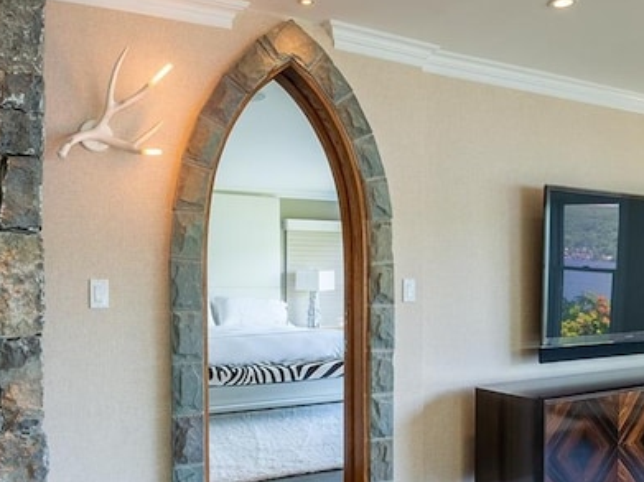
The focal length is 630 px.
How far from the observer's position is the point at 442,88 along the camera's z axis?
351 cm

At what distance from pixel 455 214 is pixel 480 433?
1200 millimetres

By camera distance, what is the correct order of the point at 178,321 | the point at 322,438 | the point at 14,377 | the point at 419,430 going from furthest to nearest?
1. the point at 322,438
2. the point at 419,430
3. the point at 178,321
4. the point at 14,377

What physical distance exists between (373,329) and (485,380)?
863mm

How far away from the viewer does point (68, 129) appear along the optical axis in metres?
2.59

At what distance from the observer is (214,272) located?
7.81 m

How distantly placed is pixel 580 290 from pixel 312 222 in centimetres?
505

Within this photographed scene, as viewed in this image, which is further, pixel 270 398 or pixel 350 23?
pixel 270 398

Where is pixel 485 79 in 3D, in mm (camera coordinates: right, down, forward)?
(930, -914, 3659)

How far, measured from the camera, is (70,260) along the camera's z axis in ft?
8.43

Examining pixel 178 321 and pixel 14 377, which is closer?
pixel 14 377

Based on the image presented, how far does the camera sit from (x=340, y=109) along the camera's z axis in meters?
3.10

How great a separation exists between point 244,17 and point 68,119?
91 centimetres

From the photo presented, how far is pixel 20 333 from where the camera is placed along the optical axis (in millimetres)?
1584

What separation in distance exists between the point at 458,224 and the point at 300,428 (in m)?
2.55

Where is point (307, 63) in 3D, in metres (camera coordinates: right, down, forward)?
(-0.07, -0.82, 3.02)

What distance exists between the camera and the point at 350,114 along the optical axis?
123 inches

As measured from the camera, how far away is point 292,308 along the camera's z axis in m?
8.33

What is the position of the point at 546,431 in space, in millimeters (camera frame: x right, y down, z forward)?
(1076, 917, 2970)

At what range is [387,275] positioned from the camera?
10.4 feet

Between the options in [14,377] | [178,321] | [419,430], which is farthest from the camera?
[419,430]

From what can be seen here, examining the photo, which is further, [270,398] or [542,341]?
[270,398]

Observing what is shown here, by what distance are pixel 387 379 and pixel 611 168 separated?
2.18m
